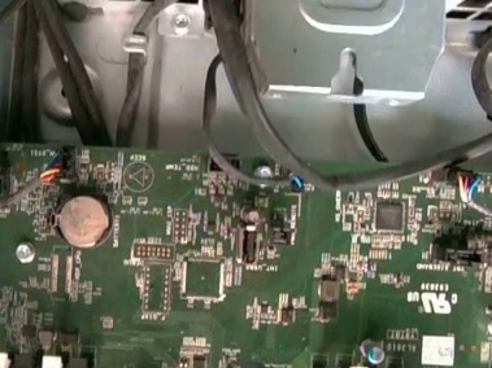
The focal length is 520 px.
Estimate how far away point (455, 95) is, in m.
0.223
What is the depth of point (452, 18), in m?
0.214
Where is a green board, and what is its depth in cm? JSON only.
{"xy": [345, 271], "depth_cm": 20.7}
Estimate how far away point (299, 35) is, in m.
0.127
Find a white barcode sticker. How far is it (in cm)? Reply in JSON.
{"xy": [438, 346], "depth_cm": 20.6}
